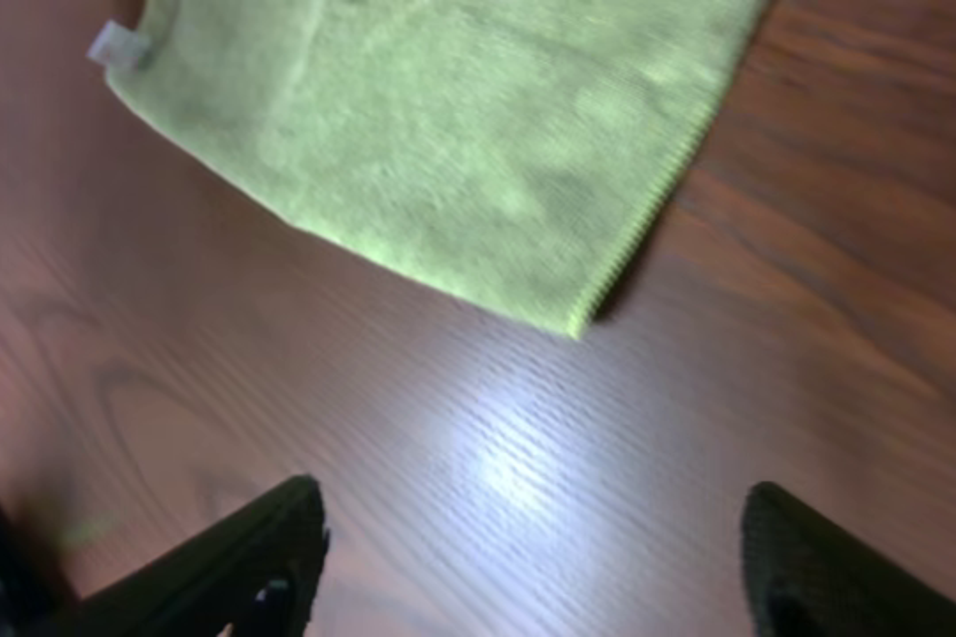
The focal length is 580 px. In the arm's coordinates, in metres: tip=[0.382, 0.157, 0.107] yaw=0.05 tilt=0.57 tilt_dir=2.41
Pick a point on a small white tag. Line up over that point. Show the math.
Small white tag: at (119, 46)
Going straight down, the gripper lands at: (670, 405)
Error right in the image ≈ -0.282 m
Error up in the image ≈ 0.166 m
Image right, in the arm's axes = (cos(yaw), sin(yaw)) = (cos(0.05), sin(0.05)) = (0.999, 0.050)
Image up, in the arm's axes = (-sin(yaw), cos(yaw)) = (-0.050, 0.999)
Move = error right × image right + error up × image up = -0.282 × (0.999, 0.050) + 0.166 × (-0.050, 0.999) = (-0.290, 0.152) m
Goal = tip + move = (0.382, 0.157) + (-0.290, 0.152) = (0.092, 0.309) m
Distance to move = √((-0.290)² + 0.152²) = 0.327 m
Lined up to begin with (within 0.02 m)? 0.327 ≥ 0.02, so no
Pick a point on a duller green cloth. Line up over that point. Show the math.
Duller green cloth: at (466, 133)
Going straight down, the gripper lands at: (670, 405)
Error right in the image ≈ -0.079 m
Error up in the image ≈ 0.101 m
Image right, in the arm's axes = (cos(yaw), sin(yaw)) = (cos(0.05), sin(0.05)) = (0.999, 0.050)
Image up, in the arm's axes = (-sin(yaw), cos(yaw)) = (-0.050, 0.999)
Move = error right × image right + error up × image up = -0.079 × (0.999, 0.050) + 0.101 × (-0.050, 0.999) = (-0.084, 0.097) m
Goal = tip + move = (0.382, 0.157) + (-0.084, 0.097) = (0.298, 0.254) m
Distance to move = √((-0.084)² + 0.097²) = 0.128 m
Lined up to begin with (within 0.02 m)? 0.128 ≥ 0.02, so no
